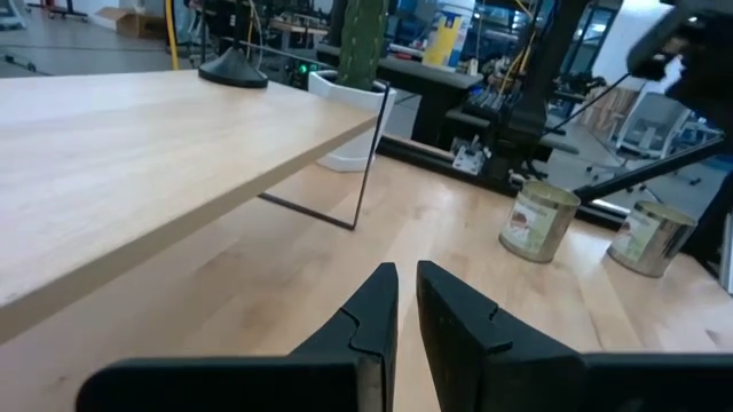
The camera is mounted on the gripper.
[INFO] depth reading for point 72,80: 266 millimeters
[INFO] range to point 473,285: 412 millimeters
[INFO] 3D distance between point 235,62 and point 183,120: 155 millimeters
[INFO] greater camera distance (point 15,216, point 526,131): Point 526,131
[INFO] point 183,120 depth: 244 millimeters
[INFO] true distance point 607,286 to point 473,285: 205 millimeters
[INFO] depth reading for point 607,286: 478 millimeters
